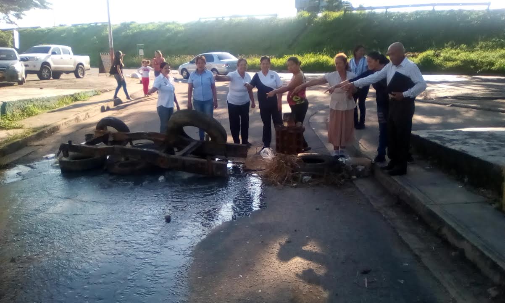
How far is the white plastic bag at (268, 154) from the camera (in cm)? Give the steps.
Endpoints: (260, 154), (274, 154)
Actual size ≈ 25.4 cm
Size in the image = 274 - 260 = 14 px
Focal length ≈ 440 px
Depth = focal length × actual size / size in the image = 440 × 25.4 / 14 = 798.3 cm
